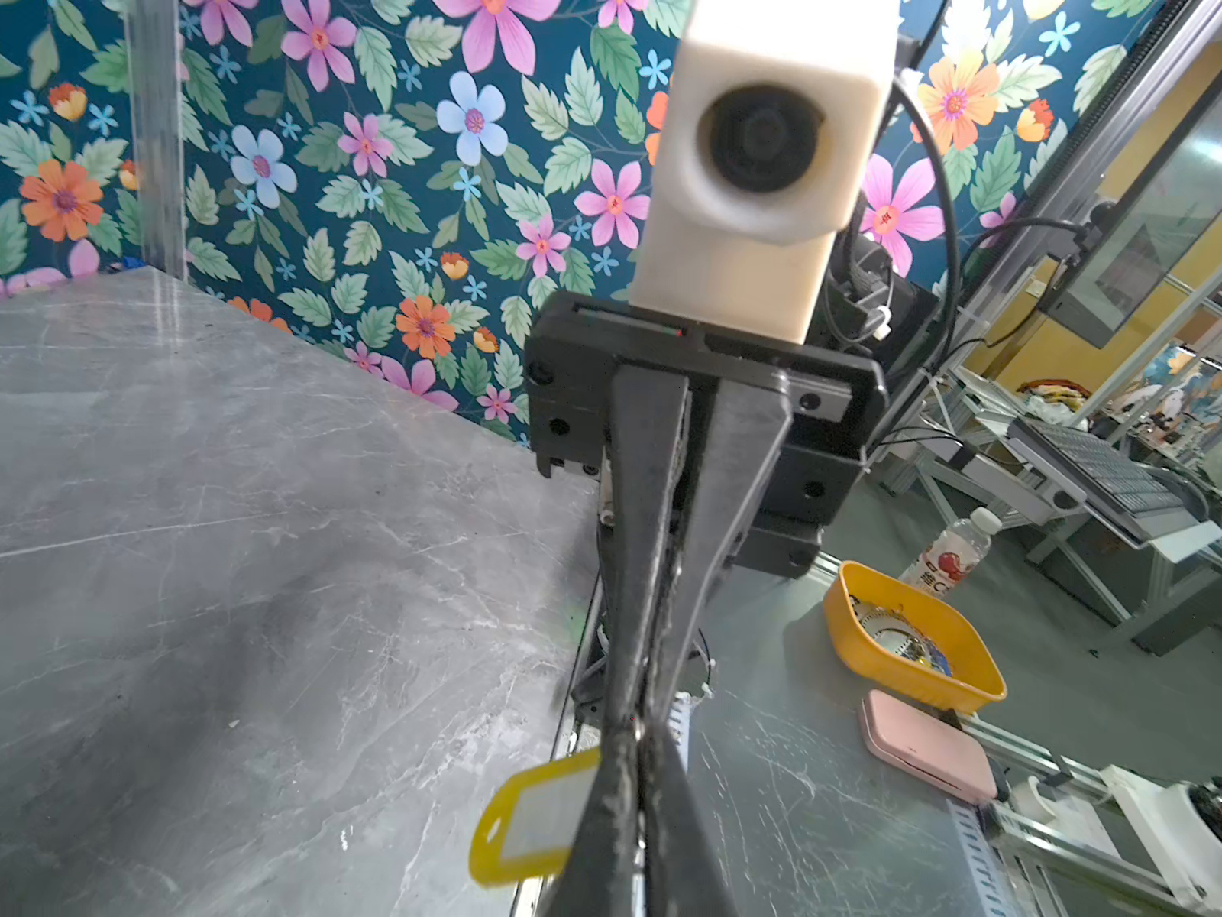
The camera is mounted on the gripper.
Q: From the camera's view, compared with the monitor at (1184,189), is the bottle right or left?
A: Left.
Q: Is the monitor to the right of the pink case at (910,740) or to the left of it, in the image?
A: Right.
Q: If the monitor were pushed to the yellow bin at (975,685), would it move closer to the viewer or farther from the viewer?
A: Farther.
